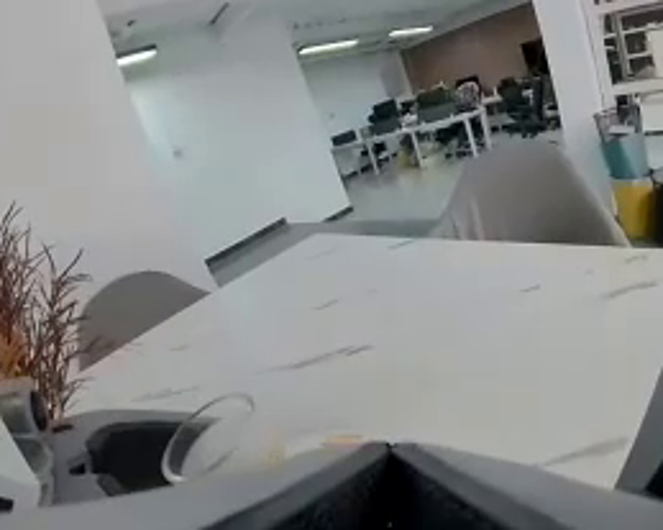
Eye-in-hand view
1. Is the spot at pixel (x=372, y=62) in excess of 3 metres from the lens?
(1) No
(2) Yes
2
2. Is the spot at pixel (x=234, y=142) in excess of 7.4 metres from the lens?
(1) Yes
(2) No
2
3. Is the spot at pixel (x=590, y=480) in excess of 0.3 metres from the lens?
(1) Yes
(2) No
2
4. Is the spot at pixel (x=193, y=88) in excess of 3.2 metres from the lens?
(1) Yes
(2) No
1
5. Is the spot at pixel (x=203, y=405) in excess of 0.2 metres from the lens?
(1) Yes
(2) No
1
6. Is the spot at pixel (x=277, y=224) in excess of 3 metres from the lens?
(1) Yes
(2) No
1
